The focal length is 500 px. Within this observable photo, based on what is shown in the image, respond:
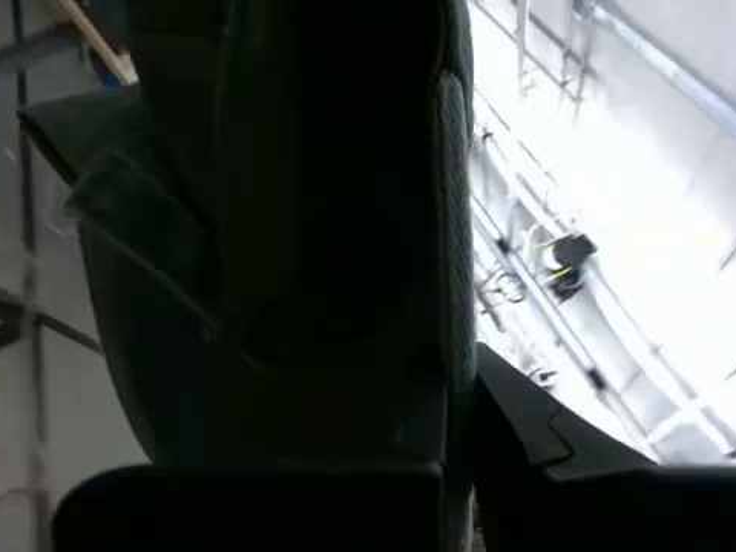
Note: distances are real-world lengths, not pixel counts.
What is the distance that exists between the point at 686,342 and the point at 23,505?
4056 mm

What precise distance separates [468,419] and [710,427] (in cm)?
429.9

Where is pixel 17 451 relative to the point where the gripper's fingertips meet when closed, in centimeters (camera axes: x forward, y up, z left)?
(158.8, -55.7, 116.3)

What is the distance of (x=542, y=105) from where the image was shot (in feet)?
12.932

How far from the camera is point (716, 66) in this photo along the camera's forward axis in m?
2.430

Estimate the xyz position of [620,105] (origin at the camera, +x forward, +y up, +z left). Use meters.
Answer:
(3.184, 1.135, -1.676)

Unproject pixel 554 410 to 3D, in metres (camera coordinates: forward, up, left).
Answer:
(0.071, -0.020, -0.027)

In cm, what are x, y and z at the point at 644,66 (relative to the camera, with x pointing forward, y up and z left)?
(286.7, 125.8, -166.4)

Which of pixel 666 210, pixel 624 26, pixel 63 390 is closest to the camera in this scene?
pixel 63 390

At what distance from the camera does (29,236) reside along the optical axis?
2.331 m

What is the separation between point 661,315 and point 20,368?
3.944m

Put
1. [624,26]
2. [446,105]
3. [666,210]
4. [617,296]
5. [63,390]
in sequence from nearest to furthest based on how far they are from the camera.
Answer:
[446,105] → [63,390] → [624,26] → [666,210] → [617,296]

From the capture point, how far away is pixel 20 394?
6.013 ft

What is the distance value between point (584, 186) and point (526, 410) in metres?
4.246

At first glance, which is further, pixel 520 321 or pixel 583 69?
pixel 520 321

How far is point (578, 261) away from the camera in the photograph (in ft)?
13.924

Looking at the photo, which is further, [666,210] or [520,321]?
[520,321]

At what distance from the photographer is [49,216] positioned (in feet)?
8.424

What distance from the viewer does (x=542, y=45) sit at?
3641 millimetres

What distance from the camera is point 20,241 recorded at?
88.75 inches

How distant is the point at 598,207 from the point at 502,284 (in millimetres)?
1427

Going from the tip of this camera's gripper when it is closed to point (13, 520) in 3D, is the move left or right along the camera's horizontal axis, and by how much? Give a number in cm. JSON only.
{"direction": "left", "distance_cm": 34.4}

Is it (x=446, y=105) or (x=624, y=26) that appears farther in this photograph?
(x=624, y=26)

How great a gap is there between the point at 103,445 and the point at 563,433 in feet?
7.958

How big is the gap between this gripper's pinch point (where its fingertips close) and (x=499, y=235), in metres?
5.060

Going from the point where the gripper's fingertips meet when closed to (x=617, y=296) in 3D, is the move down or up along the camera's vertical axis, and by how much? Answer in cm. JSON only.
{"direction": "down", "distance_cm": 15.8}

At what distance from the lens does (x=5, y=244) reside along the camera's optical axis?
2.150 meters
